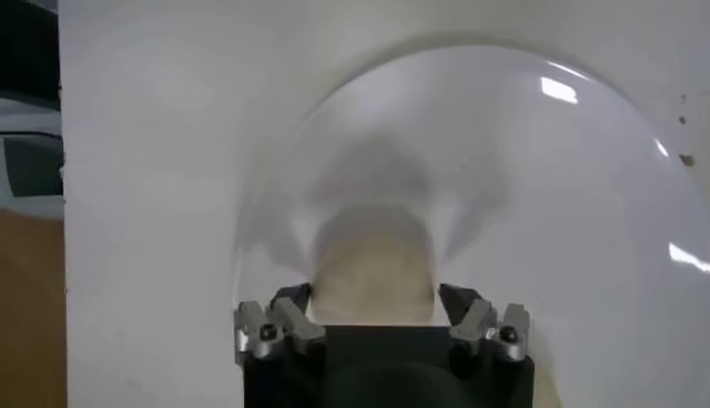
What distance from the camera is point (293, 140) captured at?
0.238 m

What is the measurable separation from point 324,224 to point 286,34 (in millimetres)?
134

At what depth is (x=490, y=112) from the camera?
239mm

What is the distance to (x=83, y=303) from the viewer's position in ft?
0.792

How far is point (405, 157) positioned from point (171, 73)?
0.170 m

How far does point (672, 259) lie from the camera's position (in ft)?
0.805

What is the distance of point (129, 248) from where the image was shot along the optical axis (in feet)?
0.799

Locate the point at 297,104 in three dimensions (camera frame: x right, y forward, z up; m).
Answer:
(-0.042, 0.250, 0.069)

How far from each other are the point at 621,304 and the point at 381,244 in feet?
0.574

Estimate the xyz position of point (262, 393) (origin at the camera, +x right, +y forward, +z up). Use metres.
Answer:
(-0.034, 0.126, -0.066)

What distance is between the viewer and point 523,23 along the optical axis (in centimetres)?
25.8

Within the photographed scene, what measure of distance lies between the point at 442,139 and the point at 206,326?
201 millimetres

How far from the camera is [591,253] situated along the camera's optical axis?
0.824 ft

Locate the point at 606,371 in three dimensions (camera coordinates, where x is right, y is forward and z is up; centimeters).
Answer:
(17.2, 25.1, -11.6)

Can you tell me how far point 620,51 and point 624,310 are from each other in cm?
18.5

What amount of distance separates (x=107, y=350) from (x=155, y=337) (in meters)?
0.033

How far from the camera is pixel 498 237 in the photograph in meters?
0.248

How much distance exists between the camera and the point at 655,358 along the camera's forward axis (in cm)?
25.1
